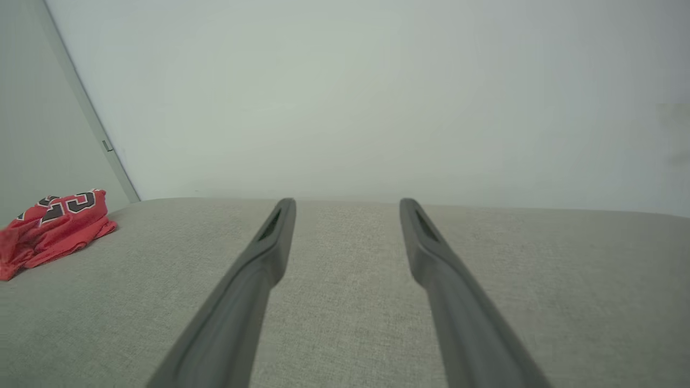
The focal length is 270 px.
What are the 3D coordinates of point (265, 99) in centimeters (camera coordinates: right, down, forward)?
(-18.2, -21.4, 60.4)

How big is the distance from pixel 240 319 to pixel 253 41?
63.2cm

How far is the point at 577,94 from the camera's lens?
442 millimetres

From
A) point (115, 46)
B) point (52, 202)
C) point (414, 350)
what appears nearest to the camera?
point (414, 350)

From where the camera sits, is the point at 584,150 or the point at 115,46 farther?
the point at 115,46

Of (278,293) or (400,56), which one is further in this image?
(400,56)

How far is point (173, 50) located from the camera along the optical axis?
617 millimetres

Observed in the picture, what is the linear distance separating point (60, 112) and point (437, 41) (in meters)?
0.983

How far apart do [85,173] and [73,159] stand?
1.99 inches

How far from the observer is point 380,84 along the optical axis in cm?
52.3

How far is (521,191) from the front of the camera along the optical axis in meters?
0.534

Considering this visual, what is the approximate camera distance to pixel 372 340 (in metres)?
0.214

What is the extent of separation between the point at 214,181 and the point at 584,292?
0.803 m

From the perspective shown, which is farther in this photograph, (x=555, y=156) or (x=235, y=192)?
(x=235, y=192)

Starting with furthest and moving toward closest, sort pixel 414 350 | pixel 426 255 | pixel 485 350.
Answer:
pixel 414 350 > pixel 426 255 > pixel 485 350

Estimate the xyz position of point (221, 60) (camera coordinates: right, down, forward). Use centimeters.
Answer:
(-28.2, -30.2, 59.5)

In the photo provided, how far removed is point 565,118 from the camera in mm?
461

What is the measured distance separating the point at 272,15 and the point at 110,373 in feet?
1.991

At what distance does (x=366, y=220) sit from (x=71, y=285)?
0.409 meters

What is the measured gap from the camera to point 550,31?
0.416 m

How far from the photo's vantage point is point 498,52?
0.449 metres

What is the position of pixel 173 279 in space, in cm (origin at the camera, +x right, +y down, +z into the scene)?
(-20.6, 10.6, 31.1)

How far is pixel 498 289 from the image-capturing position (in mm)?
245
